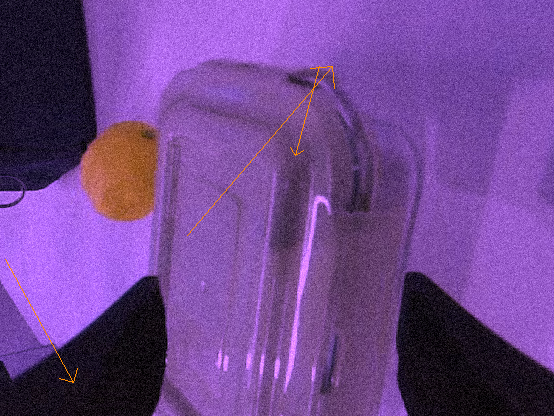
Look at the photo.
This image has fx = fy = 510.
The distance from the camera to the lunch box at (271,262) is 15.3cm.
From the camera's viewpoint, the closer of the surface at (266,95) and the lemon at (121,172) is the surface at (266,95).
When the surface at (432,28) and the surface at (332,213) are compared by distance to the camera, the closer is the surface at (332,213).
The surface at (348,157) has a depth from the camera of 13.6cm.
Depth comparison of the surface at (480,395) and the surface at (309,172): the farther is the surface at (309,172).
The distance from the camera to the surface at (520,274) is 15.0cm.
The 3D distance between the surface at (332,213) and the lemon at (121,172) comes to 18.3cm.
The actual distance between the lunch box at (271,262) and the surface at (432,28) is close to 9.3cm.
